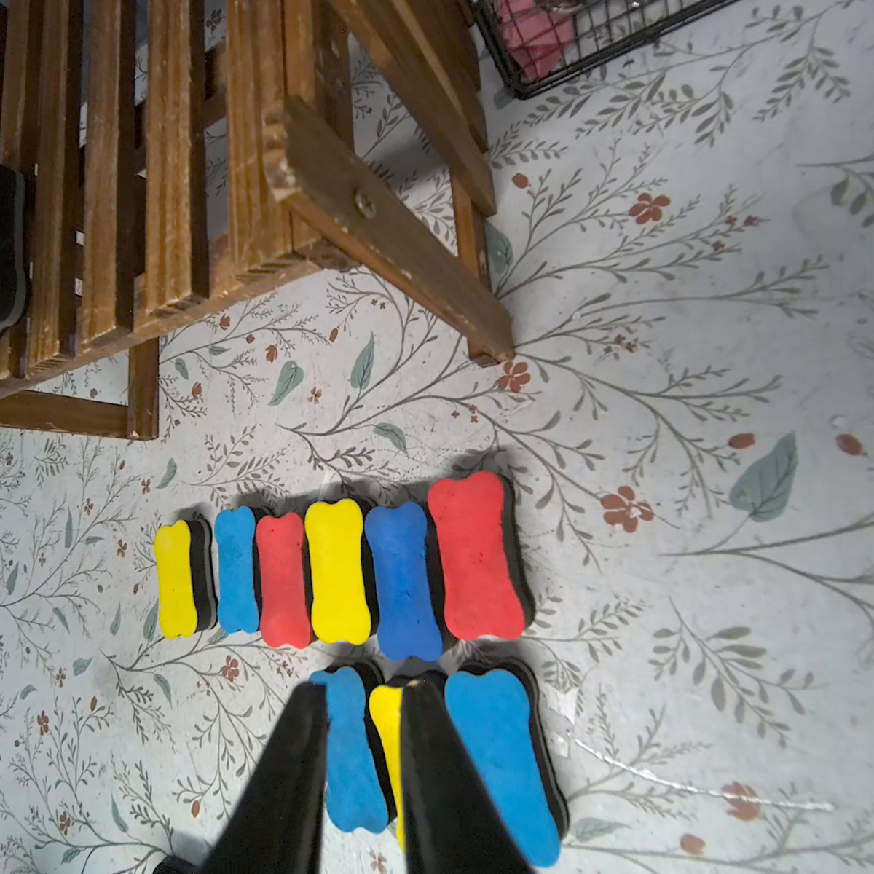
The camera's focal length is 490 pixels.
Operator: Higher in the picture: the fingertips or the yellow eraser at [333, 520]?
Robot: The yellow eraser at [333, 520]
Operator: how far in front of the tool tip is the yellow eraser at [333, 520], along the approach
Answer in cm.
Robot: 16.1
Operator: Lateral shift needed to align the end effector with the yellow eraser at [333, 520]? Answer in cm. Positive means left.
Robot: 2.1
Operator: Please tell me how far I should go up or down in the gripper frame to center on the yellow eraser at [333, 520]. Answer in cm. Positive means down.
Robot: 7.7
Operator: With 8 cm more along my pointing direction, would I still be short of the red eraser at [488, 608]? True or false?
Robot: True
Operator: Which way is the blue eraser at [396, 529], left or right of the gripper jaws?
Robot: right
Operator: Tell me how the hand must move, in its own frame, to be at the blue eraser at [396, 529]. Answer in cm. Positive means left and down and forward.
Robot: [-1.4, 6.7, 14.0]
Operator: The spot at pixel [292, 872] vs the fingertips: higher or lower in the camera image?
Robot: Lower
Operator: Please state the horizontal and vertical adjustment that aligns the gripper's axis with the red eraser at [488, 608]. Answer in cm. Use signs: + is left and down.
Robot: [-5.4, 8.0]
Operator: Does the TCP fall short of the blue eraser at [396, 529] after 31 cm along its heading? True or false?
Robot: False
